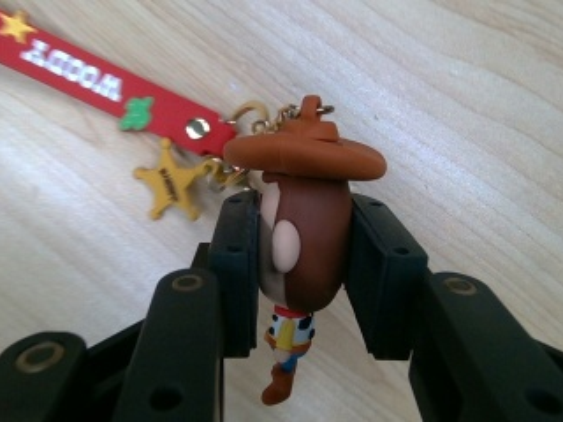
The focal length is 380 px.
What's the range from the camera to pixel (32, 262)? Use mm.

138 millimetres.

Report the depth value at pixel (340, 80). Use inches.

6 inches.

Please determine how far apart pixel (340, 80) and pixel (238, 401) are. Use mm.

130 millimetres.

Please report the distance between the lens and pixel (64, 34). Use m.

0.14 metres.

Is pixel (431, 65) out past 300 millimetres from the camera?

No.

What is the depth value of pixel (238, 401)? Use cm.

15 centimetres.

